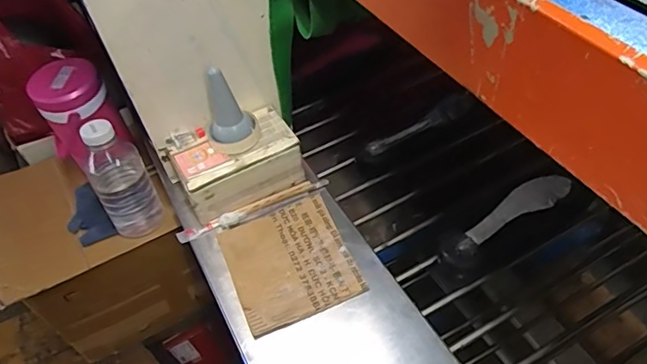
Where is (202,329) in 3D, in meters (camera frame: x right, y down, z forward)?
(-0.303, 0.370, 1.261)

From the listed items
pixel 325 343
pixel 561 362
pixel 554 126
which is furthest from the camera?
pixel 561 362

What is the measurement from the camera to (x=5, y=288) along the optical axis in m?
0.892

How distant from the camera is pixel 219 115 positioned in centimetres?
83.2

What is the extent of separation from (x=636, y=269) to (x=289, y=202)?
72.9 cm

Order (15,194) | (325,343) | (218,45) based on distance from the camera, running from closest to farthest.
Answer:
1. (325,343)
2. (218,45)
3. (15,194)

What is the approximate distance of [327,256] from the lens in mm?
761

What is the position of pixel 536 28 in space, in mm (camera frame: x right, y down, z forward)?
(139, -100, 327)

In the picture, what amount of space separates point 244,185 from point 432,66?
1.718ft

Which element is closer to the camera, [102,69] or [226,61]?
[226,61]

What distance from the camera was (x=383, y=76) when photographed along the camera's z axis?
1.116 meters

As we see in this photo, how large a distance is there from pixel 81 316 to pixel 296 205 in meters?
0.506

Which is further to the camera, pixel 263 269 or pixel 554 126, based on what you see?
pixel 263 269

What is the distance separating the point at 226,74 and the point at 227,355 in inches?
33.22

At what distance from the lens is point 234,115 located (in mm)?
840

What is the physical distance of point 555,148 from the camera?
36.2 centimetres

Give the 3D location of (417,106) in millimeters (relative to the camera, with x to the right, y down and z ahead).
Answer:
(197, -157, 1049)

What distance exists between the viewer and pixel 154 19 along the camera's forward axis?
68.8 centimetres

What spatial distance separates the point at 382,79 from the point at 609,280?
0.634 metres

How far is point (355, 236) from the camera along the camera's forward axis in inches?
31.48

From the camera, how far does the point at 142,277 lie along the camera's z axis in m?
1.016

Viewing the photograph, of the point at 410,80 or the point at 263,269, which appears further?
the point at 410,80

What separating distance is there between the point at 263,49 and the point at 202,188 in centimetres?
23.9
